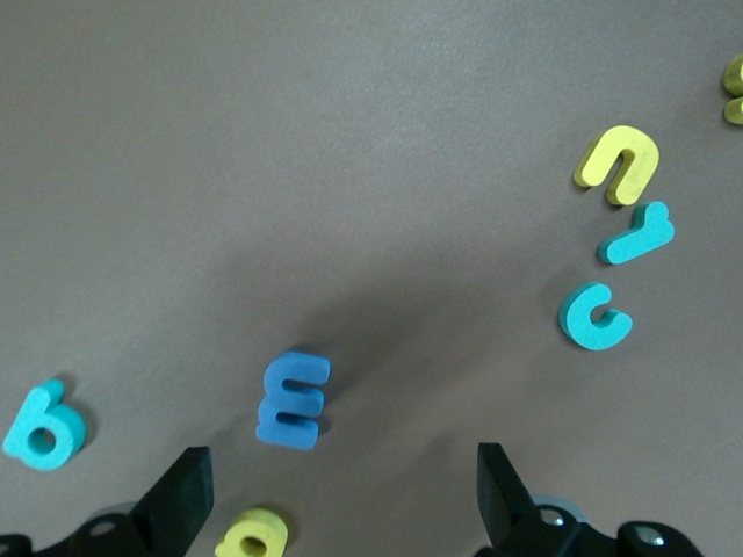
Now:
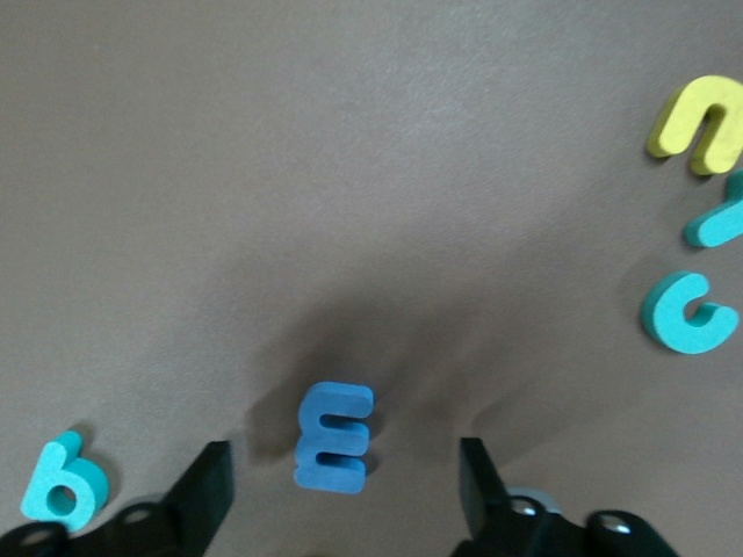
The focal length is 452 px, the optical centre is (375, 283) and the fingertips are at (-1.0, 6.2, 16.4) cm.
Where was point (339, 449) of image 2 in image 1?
[297, 410]
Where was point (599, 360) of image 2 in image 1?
[522, 350]
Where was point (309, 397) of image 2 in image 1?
[274, 364]
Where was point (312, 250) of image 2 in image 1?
[288, 236]
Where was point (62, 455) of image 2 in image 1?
[45, 401]
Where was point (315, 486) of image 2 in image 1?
[273, 441]
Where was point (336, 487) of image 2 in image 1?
[291, 443]
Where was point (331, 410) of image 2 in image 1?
[292, 376]
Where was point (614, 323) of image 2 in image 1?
[536, 320]
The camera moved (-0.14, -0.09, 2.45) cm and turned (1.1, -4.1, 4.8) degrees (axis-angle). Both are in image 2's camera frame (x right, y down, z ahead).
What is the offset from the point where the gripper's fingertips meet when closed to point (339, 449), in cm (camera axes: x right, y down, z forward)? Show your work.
Match in image 1: (297, 410)
Lens distortion: small
Corrected for the turn = (297, 410) rotated by (-1.1, 4.1, -4.8) degrees = (341, 423)
Disparity in y = 423 - 449 = -26 px
Pixels from centre = 423 - 283 = 140 px
Depth = (focal length * move down - pixels from centre * move ahead) / disparity = (452 * (-0.09) - 140 * 2.45) / (-26) = (-40.68 - 343) / (-26) = -383.68 / (-26) = 14.8 cm
Right of the camera = (x - centre x) * depth / focal length = (339 - 375) * 14.8 / 452 = -1.2 cm
Down from the camera = (y - centre y) * depth / focal length = (449 - 283) * 14.8 / 452 = 5.4 cm
Offset = (right, down, depth) - fingertips = (-1.2, 5.4, 14.8) - (-1.0, 6.2, 16.4) = (-0.2, -0.8, -1.6) cm
Would the fingertips close on that exact spot? yes
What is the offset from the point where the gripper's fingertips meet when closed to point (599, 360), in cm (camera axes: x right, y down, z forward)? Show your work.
Match in image 1: (522, 350)
Lens distortion: small
Corrected for the turn = (522, 350) rotated by (-1.1, 4.1, -4.8) degrees = (565, 347)
Disparity in x = 565 - 599 = -34 px
Pixels from centre = 565 - 375 = 190 px
Depth = (focal length * move right - pixels from centre * move ahead) / disparity = (452 * (-0.14) - 190 * 2.45) / (-34) = (-63.28 - 465.5) / (-34) = -528.78 / (-34) = 15.6 cm
Right of the camera = (x - centre x) * depth / focal length = (599 - 375) * 15.6 / 452 = 7.7 cm
Down from the camera = (y - centre y) * depth / focal length = (360 - 283) * 15.6 / 452 = 2.7 cm
Offset = (right, down, depth) - fingertips = (7.7, 2.7, 15.6) - (-1.0, 6.2, 16.4) = (8.7, -3.5, -0.8) cm
Would the fingertips close on that exact spot? no
